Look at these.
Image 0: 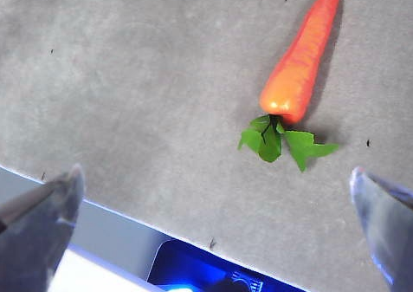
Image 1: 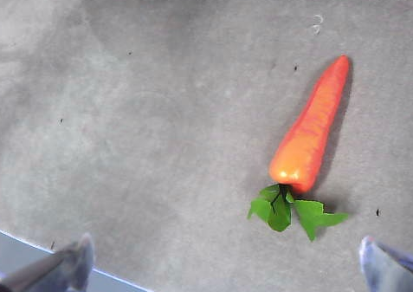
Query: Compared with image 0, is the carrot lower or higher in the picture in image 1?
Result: Lower
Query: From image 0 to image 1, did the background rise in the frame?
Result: No
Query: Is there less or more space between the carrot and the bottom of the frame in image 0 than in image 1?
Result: More
